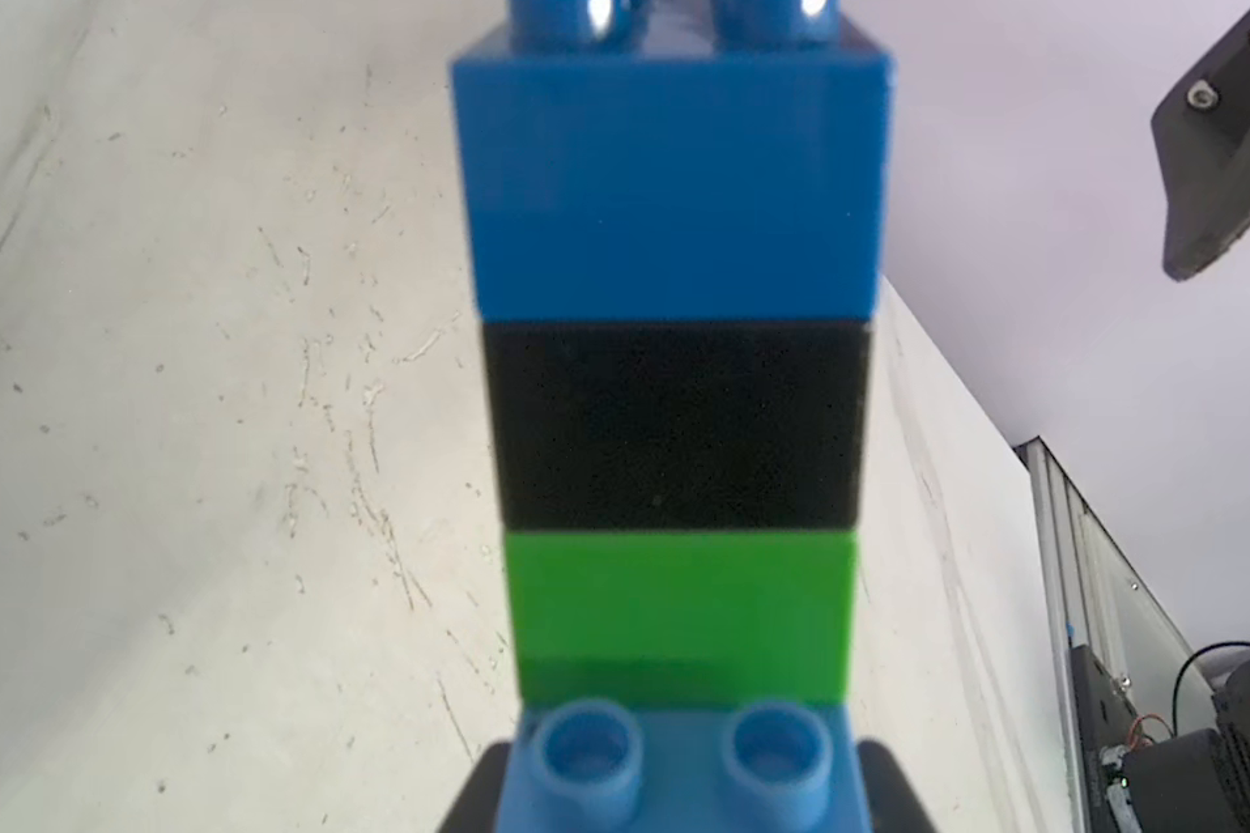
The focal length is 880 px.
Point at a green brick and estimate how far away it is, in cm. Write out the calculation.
Location: (647, 617)
Endpoints: (512, 619), (850, 617)
Size in the image = √((850 − 512)² + (619 − 617)²) = 338 px
Actual size ≈ 3.1 cm
Depth = focal length × actual size / size in the image = 880 × 3.1 / 338 = 8.1 cm
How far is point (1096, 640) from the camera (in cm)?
64.1
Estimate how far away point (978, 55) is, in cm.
66.4
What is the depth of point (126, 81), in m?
0.238
